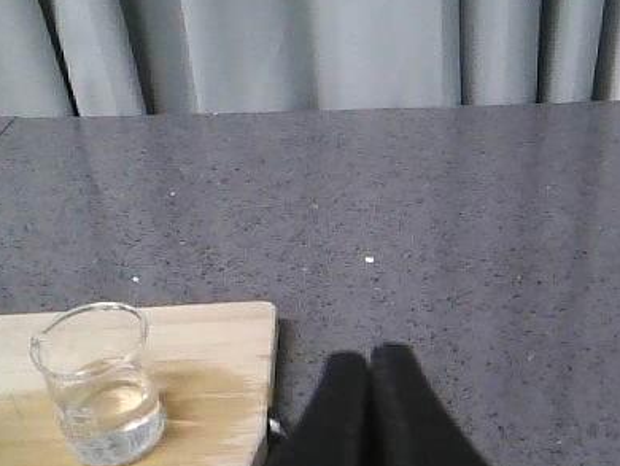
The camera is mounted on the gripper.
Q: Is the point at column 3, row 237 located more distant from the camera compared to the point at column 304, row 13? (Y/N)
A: N
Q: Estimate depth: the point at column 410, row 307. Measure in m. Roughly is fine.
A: ~0.48 metres
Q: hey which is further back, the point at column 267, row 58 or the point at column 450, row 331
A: The point at column 267, row 58
